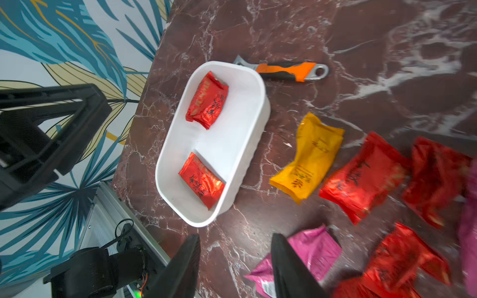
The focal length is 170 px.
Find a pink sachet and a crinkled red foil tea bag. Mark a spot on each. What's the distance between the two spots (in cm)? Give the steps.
Pink sachet: pixel (313, 244), depth ≈ 19.3 cm
Crinkled red foil tea bag: pixel (199, 178), depth ≈ 32.9 cm
Offset across the image ≈ 16.7 cm
Depth offset = 32.9 − 19.3 = 13.6 cm
Total distance = √(offset across the image² + depth offset²) = √(16.7² + 13.6²) = 21.5 cm
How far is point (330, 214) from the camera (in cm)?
22.8
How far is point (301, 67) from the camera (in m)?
0.26
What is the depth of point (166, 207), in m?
0.39
